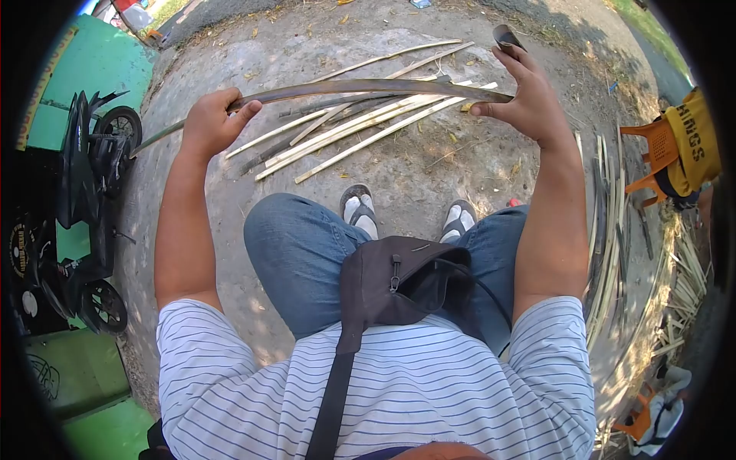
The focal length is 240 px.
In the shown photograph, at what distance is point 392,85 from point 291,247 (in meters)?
0.701

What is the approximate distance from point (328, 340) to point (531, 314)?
0.885 feet

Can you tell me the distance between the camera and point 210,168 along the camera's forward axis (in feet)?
2.552

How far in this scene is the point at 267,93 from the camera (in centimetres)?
79.7

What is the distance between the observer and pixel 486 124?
0.711 m

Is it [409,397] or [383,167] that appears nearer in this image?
[409,397]

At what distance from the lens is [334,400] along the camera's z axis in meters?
0.169

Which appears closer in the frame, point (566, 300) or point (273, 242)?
point (566, 300)

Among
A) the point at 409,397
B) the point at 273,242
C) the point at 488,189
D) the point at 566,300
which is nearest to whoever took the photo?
the point at 409,397

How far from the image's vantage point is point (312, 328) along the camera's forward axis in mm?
379

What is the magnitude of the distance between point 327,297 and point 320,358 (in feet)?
0.441

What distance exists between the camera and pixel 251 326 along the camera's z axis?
0.782 meters

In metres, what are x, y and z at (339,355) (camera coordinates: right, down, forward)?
(-0.030, 0.125, 0.220)

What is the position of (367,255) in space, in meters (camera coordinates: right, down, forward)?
(-0.003, 0.030, 0.334)

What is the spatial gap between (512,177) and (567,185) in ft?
1.818

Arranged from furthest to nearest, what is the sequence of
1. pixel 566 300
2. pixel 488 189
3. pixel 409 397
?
pixel 488 189, pixel 566 300, pixel 409 397

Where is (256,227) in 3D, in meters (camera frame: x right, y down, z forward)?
(-0.177, -0.011, 0.339)

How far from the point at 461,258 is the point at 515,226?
4.04 inches

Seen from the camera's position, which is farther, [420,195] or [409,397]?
[420,195]

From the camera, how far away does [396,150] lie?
2.416ft

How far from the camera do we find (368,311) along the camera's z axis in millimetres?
263

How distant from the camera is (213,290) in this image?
278 mm

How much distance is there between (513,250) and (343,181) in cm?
57.1
